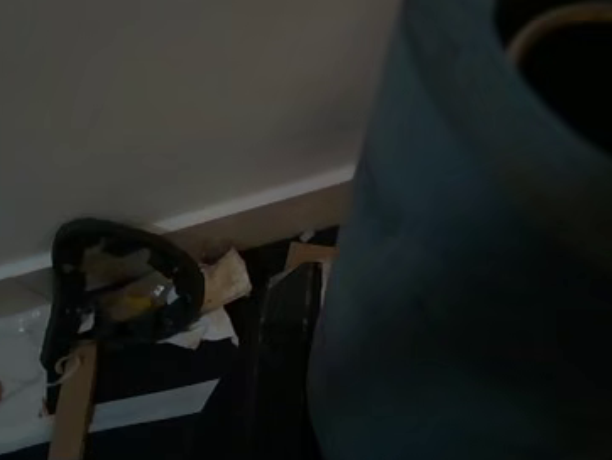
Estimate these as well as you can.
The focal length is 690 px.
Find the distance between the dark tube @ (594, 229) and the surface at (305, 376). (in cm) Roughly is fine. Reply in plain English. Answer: The straight-line distance between the dark tube @ (594, 229) and the surface at (305, 376) is 3 cm.
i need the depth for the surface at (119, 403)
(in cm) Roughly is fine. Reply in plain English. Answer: Along the camera's viewing axis, the surface at (119, 403) is 69 cm out.
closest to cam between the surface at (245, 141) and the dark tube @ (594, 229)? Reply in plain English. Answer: In this photo, of the surface at (245, 141) and the dark tube @ (594, 229), the one closer to the camera is the dark tube @ (594, 229).
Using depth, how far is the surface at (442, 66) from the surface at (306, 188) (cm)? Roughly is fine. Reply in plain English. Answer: Going straight from the surface at (442, 66) to the surface at (306, 188) covers 61 cm.
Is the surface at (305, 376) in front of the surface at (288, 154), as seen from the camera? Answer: Yep.
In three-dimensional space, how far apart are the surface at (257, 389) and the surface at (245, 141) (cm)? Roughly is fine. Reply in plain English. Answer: The 3D distance between the surface at (257, 389) and the surface at (245, 141) comes to 53 cm.
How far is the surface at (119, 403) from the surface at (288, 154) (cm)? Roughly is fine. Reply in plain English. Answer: The surface at (119, 403) and the surface at (288, 154) are 30 cm apart.
